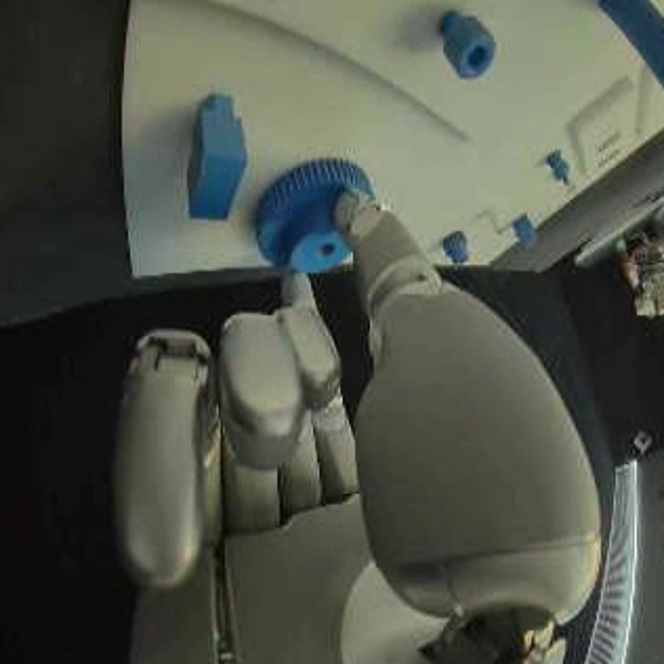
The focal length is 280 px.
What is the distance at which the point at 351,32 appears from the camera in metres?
0.060

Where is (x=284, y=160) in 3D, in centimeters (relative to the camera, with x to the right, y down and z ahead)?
(-2.1, -5.7, 10.9)

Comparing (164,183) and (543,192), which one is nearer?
(164,183)

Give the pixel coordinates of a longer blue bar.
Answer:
(646, 28)

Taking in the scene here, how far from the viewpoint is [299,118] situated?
3.67 inches

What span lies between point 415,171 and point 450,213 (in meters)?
0.068

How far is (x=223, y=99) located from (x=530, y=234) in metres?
0.283

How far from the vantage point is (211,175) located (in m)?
0.071

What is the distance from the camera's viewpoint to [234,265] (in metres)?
0.161

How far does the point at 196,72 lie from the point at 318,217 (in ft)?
0.226

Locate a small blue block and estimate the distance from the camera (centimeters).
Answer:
(217, 156), 6.8 centimeters

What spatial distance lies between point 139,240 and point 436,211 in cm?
18.0

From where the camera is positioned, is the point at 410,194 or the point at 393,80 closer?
the point at 393,80

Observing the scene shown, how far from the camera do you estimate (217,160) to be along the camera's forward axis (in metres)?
0.068

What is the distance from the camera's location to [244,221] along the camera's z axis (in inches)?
5.22

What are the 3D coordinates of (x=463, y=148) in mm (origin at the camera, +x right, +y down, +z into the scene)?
(69, -81, 130)

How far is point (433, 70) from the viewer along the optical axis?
7.5 cm

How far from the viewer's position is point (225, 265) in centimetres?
15.7

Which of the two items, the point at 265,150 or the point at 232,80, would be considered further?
the point at 265,150
